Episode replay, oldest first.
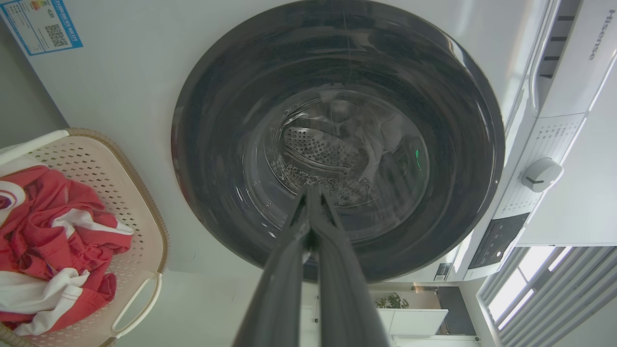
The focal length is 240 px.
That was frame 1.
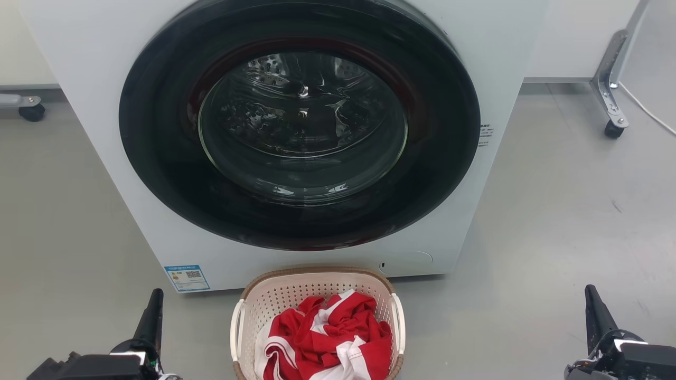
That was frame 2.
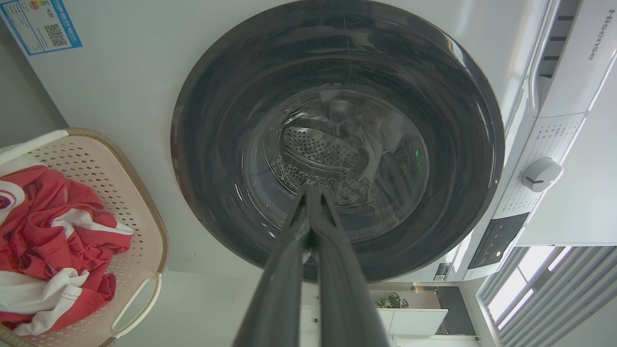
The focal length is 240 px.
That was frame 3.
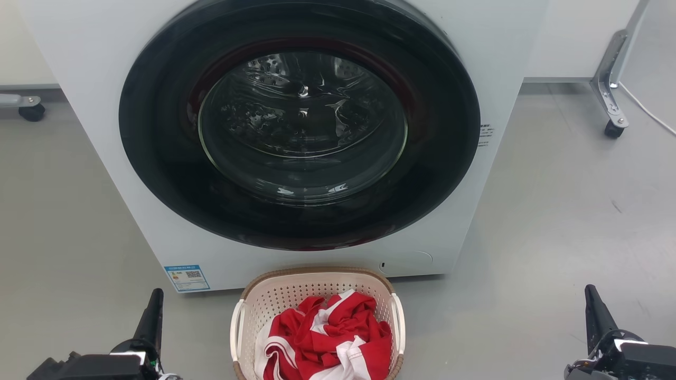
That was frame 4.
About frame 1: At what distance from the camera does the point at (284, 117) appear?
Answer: ~363 mm
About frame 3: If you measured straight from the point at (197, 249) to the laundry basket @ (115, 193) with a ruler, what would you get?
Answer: ~212 mm
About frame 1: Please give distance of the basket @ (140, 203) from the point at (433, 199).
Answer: ~499 mm
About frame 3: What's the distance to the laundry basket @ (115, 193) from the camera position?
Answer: ~400 mm
